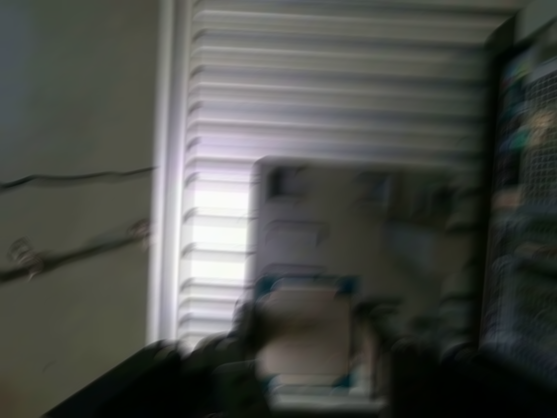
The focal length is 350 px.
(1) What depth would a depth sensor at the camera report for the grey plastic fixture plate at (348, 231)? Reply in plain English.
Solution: Approximately 37.7 centimetres.
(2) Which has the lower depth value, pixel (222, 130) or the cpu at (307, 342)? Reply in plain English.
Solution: The cpu at (307, 342) is nearer the lens.
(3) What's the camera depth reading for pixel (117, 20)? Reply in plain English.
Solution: The camera is 119.1 centimetres from pixel (117, 20).
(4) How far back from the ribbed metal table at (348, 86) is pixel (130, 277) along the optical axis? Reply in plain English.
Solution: Estimated 83.4 centimetres.
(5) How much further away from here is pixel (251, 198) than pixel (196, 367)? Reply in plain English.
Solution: Estimated 27.6 centimetres.
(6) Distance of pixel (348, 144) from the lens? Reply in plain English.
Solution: 38.1 centimetres, roughly.
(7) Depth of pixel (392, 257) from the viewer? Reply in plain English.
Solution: Estimated at 37.7 centimetres.
